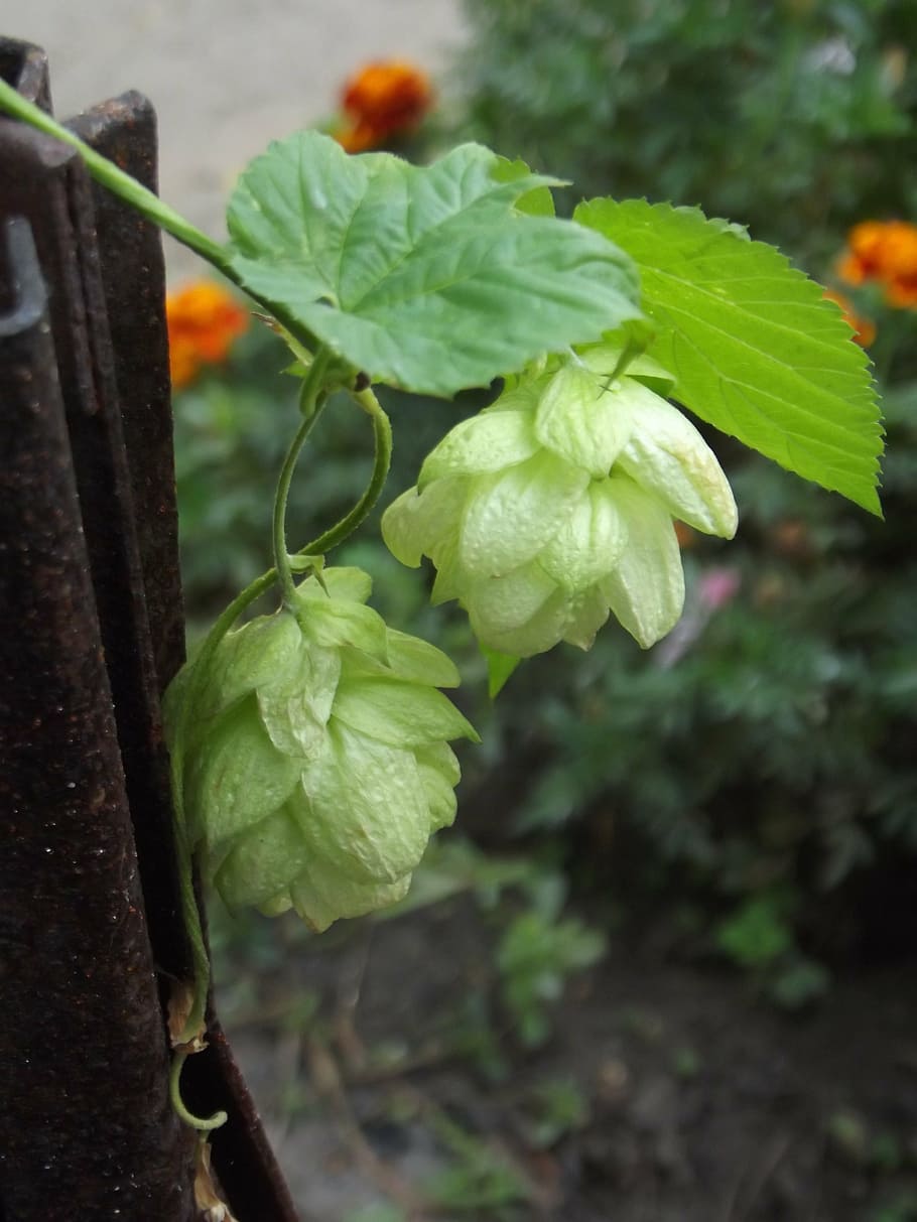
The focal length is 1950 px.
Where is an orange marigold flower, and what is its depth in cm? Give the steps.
Pixel: (201, 327)
Opposite edges: (176, 388), (219, 285)
Apparent size = √((219 − 176)² + (388 − 285)²) = 112 px
Actual size ≈ 4.3 cm
Depth = focal length × actual size / apparent size = 1950 × 4.3 / 112 = 74.9 cm
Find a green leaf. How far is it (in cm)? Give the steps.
Pixel: (422, 260)
Opposite edges: (228, 217), (638, 315)
Apparent size = √((638 − 228)² + (315 − 217)²) = 422 px
Actual size ≈ 4.2 cm
Depth = focal length × actual size / apparent size = 1950 × 4.2 / 422 = 19.4 cm
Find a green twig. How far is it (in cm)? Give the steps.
Pixel: (290, 465)
Opposite edges: (287, 605), (321, 349)
Apparent size = √((321 − 287)² + (605 − 349)²) = 258 px
Actual size ≈ 2.6 cm
Depth = focal length × actual size / apparent size = 1950 × 2.6 / 258 = 19.7 cm
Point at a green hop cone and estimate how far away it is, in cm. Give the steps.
Pixel: (316, 755)
Opposite edges: (297, 911), (344, 568)
Apparent size = √((344 − 297)² + (911 − 568)²) = 346 px
Actual size ≈ 3.8 cm
Depth = focal length × actual size / apparent size = 1950 × 3.8 / 346 = 21.4 cm
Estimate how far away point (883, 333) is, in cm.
60.8
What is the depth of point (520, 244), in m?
0.192
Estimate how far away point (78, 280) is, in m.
0.182
